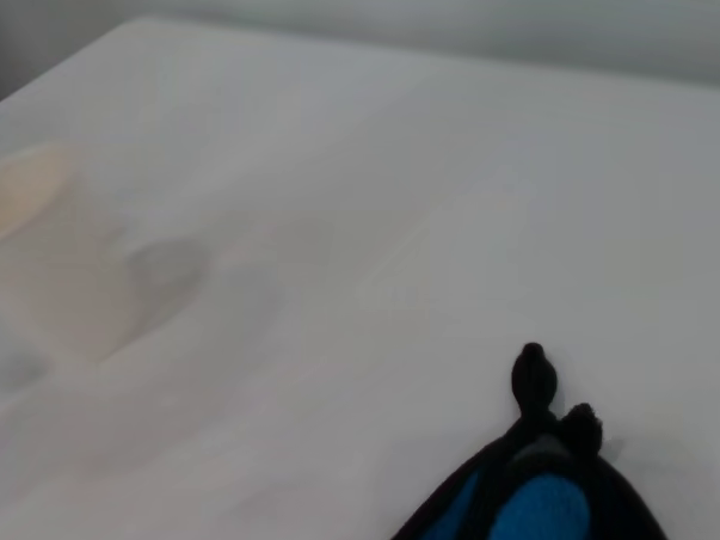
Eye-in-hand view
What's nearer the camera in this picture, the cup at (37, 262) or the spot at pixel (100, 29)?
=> The cup at (37, 262).
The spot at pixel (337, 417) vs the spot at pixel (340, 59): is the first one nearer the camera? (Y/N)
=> Y.
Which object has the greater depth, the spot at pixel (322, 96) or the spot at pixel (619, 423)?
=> The spot at pixel (322, 96).
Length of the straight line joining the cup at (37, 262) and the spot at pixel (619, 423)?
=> 23.3cm.
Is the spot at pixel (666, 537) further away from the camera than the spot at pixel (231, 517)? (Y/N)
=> N.
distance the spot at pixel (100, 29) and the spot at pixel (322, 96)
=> 41.0cm.
